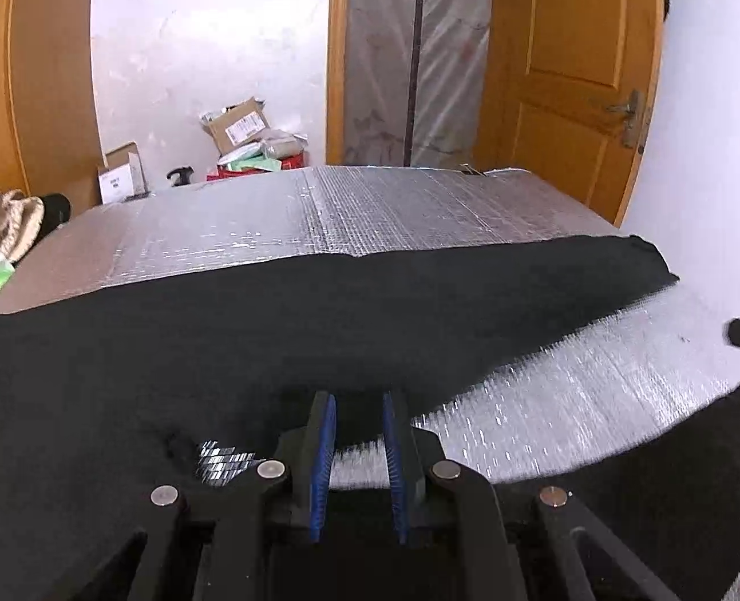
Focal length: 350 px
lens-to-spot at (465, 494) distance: 2.7 in
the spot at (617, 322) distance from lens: 11.0 in
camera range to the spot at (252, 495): 2.6 in
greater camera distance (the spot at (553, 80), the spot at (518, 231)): the spot at (553, 80)
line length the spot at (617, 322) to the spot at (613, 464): 6.6 in
